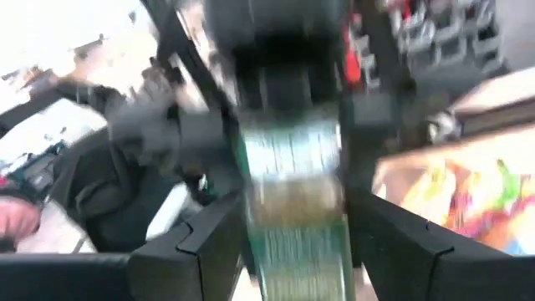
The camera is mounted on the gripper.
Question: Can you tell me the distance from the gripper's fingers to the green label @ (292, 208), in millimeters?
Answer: 11 millimeters

